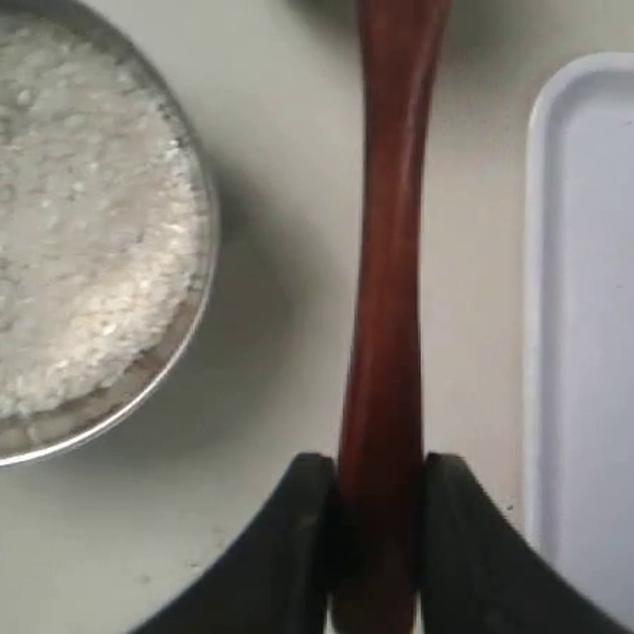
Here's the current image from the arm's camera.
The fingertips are 0.158 m off the work surface.
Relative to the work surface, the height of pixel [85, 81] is 0.049 m.
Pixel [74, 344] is 0.045 m above the work surface.
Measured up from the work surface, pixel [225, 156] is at 0.000 m.
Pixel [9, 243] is 0.041 m above the work surface.
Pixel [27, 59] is 0.049 m above the work surface.
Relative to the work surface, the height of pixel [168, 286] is 0.047 m.
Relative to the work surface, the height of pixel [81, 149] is 0.044 m.
